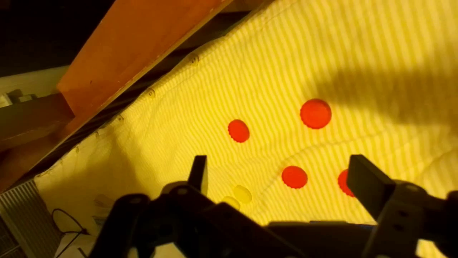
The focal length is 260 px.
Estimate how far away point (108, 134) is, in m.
0.545
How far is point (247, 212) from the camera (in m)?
0.413
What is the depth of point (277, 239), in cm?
7.7
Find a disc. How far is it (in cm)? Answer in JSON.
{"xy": [295, 177], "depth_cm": 33.0}
